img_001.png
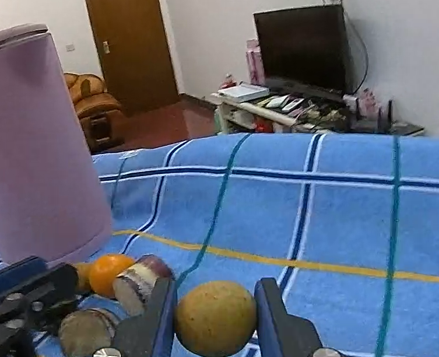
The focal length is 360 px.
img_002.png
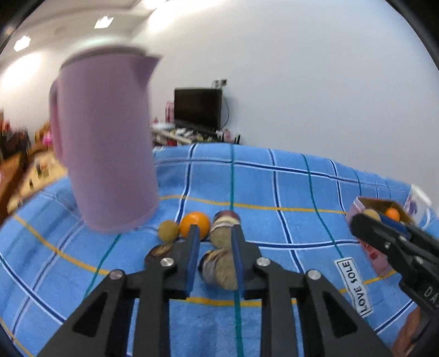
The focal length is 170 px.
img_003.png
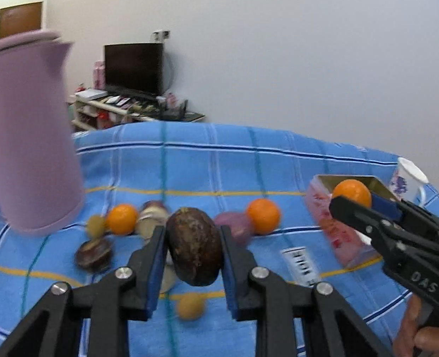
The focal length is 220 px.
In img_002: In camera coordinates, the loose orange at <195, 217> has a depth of 192 mm.
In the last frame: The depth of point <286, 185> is 362 mm.
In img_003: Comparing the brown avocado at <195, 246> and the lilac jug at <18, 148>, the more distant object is the lilac jug.
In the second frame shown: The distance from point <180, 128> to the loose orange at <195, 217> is 1988 mm.
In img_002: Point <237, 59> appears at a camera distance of 1378 mm.
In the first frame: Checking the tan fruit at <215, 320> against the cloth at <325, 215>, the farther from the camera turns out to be the cloth.
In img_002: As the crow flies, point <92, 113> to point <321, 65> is 1464 mm.
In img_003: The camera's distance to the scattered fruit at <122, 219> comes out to 216 mm.
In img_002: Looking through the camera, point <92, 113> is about 123 mm away.
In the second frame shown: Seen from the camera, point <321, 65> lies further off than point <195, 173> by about 621 mm.
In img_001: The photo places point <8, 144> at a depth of 270 mm.
